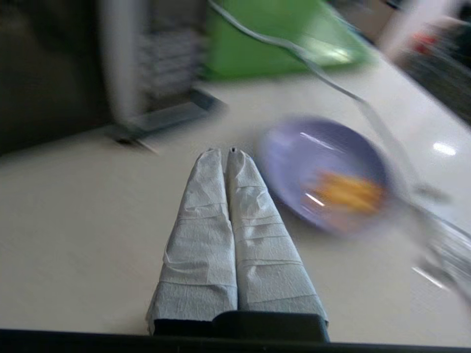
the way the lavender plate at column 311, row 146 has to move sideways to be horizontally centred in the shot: left.
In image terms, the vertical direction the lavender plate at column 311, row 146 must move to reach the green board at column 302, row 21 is up.
